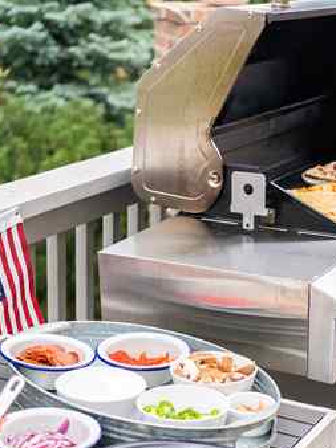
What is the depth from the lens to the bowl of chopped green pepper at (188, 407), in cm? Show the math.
Edges: (135, 404), (228, 404)
Real size across the line of sight ~ 16.0 cm
Size in pixels = 228 - 135 = 93 px
Focal length ~ 1060 px
Depth = focal length * real size / size in pixels = 1060 * 16.0 / 93 = 182.4 cm
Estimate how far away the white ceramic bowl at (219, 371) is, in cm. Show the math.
Edges: (174, 361), (255, 378)
Real size across the line of sight ~ 14.9 cm
Size in pixels = sqrt((255 - 174)**2 + (378 - 361)**2) = 83 px
Depth = focal length * real size / size in pixels = 1060 * 14.9 / 83 = 190.3 cm
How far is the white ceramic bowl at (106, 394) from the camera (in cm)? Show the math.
Edges: (59, 377), (138, 396)
Real size across the line of sight ~ 14.4 cm
Size in pixels = sqrt((138 - 59)**2 + (396 - 377)**2) = 81 px
Depth = focal length * real size / size in pixels = 1060 * 14.4 / 81 = 188.4 cm
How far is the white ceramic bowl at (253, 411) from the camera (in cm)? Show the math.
Edges: (228, 406), (278, 406)
Real size across the line of sight ~ 8.4 cm
Size in pixels = 278 - 228 = 50 px
Depth = focal length * real size / size in pixels = 1060 * 8.4 / 50 = 178.1 cm
